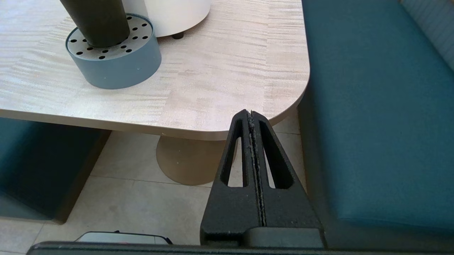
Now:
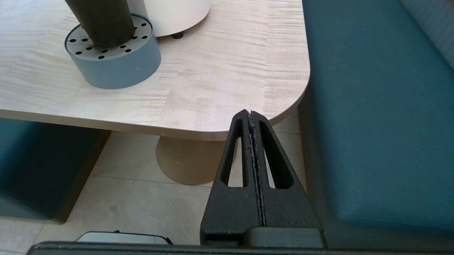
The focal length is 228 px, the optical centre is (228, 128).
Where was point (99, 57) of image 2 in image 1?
[100, 57]
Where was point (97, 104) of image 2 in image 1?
[97, 104]
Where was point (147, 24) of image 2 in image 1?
[147, 24]
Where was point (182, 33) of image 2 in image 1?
[182, 33]
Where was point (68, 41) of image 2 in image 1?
[69, 41]
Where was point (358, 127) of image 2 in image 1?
[358, 127]
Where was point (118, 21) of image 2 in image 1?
[119, 21]
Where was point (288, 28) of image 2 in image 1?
[288, 28]
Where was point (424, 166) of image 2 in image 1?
[424, 167]
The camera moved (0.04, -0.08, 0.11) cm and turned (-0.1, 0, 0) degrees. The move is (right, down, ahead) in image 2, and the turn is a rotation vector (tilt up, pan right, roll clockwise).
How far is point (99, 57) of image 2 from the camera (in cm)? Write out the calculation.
In image 1: (100, 57)
Lens distortion: small
With the camera's turn undone = (100, 57) rotated by (0.1, 0, 0) degrees = (100, 57)
Disparity in x = 100 - 99 = 1 px, too small to triangulate
Depth ≈ 29.1 cm
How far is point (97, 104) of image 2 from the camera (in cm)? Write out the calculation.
In image 1: (97, 104)
Lens distortion: small
With the camera's turn undone = (97, 104) rotated by (0.1, 0, 0) degrees = (97, 104)
Disparity in x = 97 - 97 = 0 px, too small to triangulate
Depth ≈ 30.6 cm
